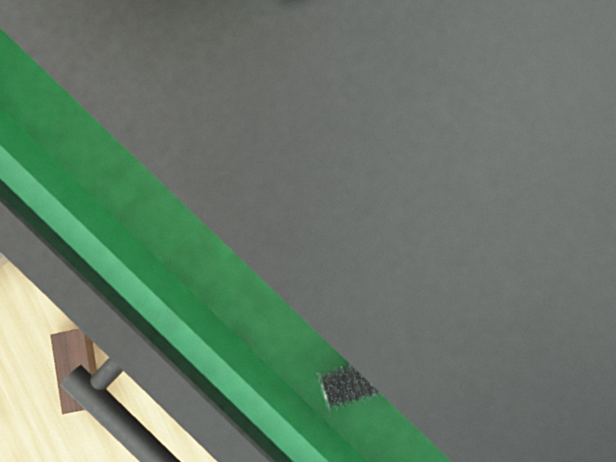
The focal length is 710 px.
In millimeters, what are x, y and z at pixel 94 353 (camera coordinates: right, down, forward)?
(-196, 112, 653)

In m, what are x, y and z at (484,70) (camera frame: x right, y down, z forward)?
(0.055, -0.050, 0.217)

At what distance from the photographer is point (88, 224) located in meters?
0.257

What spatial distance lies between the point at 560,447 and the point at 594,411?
0.015m

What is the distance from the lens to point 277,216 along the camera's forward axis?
0.210m

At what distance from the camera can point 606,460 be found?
21.0 cm

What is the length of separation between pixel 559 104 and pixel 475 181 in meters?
0.037

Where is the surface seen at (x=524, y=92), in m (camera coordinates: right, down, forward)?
(0.067, -0.043, 0.217)

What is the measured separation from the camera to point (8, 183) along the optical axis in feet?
0.801

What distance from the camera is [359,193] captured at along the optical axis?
0.695 feet

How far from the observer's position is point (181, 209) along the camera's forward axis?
0.355 metres

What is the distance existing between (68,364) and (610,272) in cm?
52.2

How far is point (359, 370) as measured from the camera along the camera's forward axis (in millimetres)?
208

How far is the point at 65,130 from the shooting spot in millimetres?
355

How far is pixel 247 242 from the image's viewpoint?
0.209m
